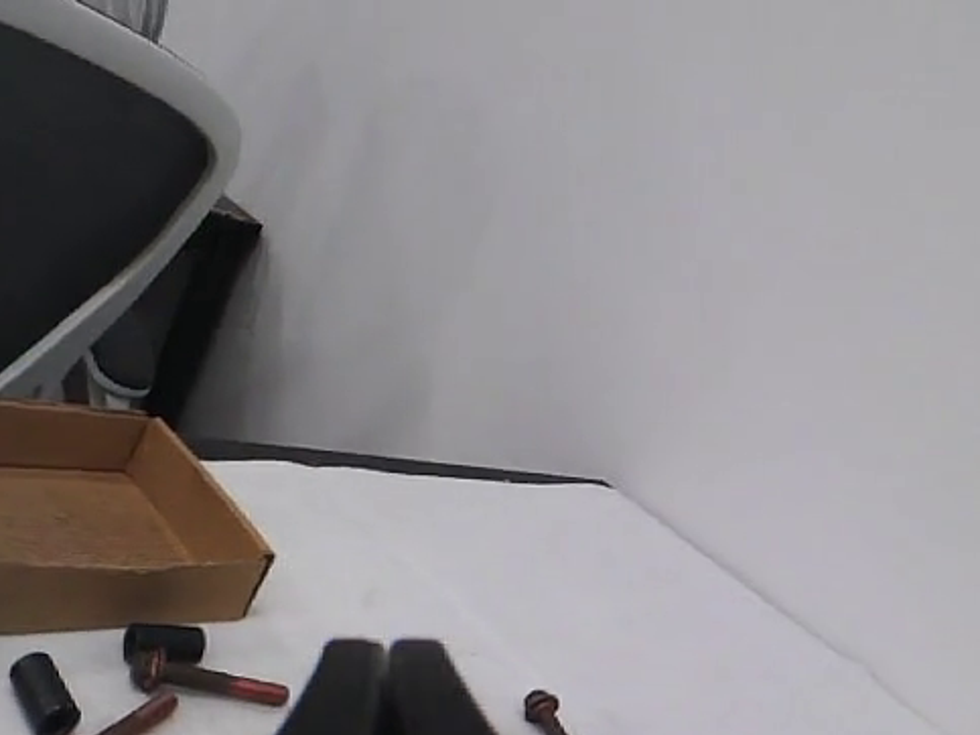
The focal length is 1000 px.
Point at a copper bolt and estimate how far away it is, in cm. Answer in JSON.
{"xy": [151, 669], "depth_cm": 43.6}
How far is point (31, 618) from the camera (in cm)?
44.0
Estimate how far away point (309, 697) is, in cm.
9.9
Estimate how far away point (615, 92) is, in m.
1.03
